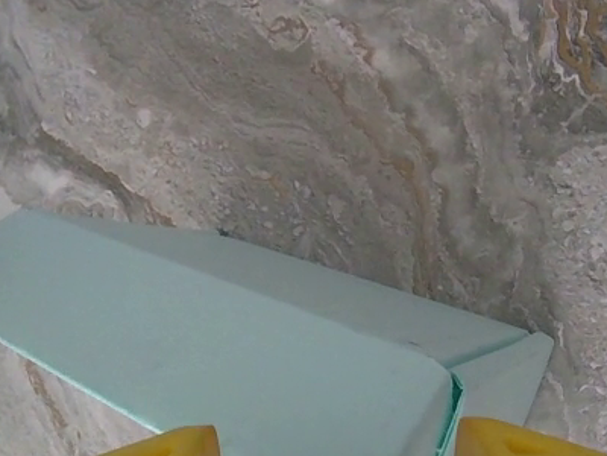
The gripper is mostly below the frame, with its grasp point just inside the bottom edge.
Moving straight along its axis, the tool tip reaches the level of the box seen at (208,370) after 0.035 m.
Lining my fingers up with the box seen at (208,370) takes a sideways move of 0.028 m left.
